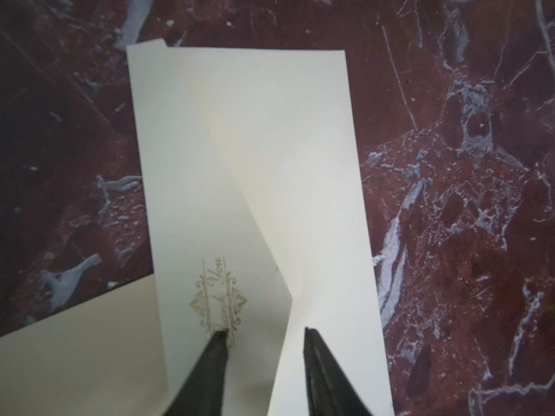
Q1. What's the camera's distance to the surface at column 326, row 47? (Unit: cm)
A1. 13.1

Q2. Estimate the distance that separates the surface at column 524, row 389 and the surface at column 164, row 56. (Unit: cm)
A2. 28.8

Q3. How much extra depth does the surface at column 524, row 389 have over the envelope at column 242, row 143? (Unit: cm)
A3. 4.9

Q4. Let me check the distance from the surface at column 295, row 193 to the envelope at column 242, row 143. (Unit: cm)
A4. 3.6

Q5. Of the surface at column 91, row 274 and the surface at column 336, row 166, which lies nearer to the camera?
A5. surface at column 91, row 274

Q6. What's the range from the camera to the surface at column 295, row 193? (Unit: cm)
A6. 12.3

Q7. Tell me how far it is between the surface at column 326, row 47 and the surface at column 144, row 228. (Unit: cm)
A7. 13.0

